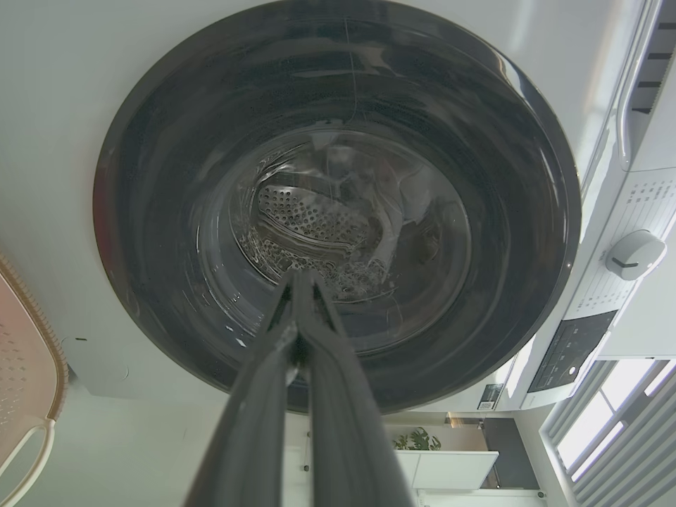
Input: How far does the camera sit from the surface at column 466, row 287 (mm)? A rough figure will do.
Output: About 375 mm.
Input: Camera-to-surface at column 152, row 113 range (mm)? A rough figure will do.
Output: About 269 mm.
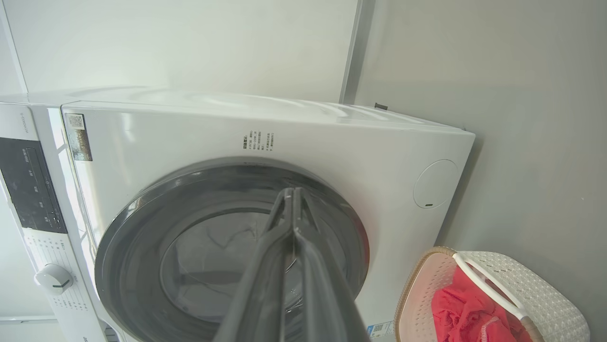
Input: How far does the camera sit from the surface at column 96, row 317 (mm)? A rough figure will do.
Output: About 492 mm.
Input: Camera-to-surface at column 413, row 75 range (mm)? A rough figure will do.
Output: About 674 mm.
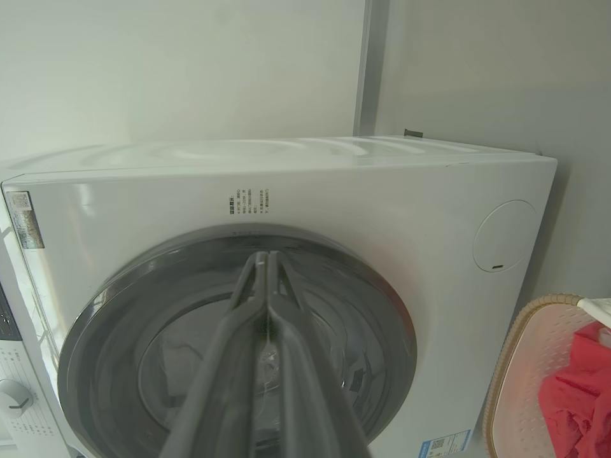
Input: How far does the camera sit from the surface at column 91, row 107 (mm)? A rough figure will do.
Output: About 800 mm.
Input: Camera-to-surface at column 373, row 116 range (mm)? A rough figure will do.
Output: About 999 mm.
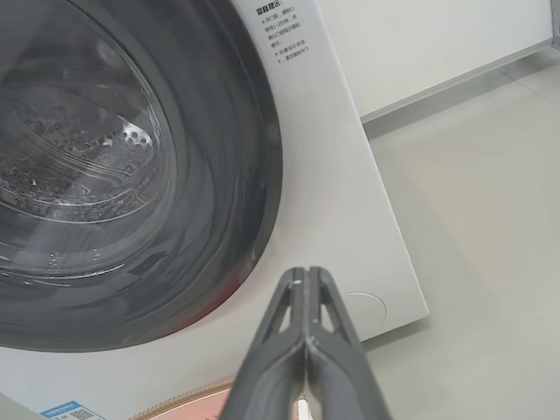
Input: How far does the camera sit from the surface at column 76, row 88 (mm)? A rough figure will do.
Output: About 421 mm.
Input: Camera-to-surface at column 135, row 275 range (mm)? A rough figure will do.
Output: About 470 mm.
